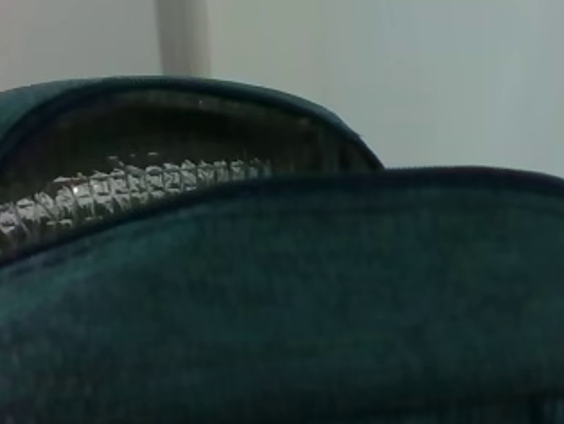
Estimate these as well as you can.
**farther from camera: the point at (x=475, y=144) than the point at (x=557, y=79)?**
Yep

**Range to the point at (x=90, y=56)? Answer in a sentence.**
That's 140.0 centimetres.

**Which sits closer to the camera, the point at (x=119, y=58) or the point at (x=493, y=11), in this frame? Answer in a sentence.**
The point at (x=493, y=11) is closer to the camera.

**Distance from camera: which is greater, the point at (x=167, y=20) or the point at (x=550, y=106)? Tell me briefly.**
Farther: the point at (x=167, y=20)

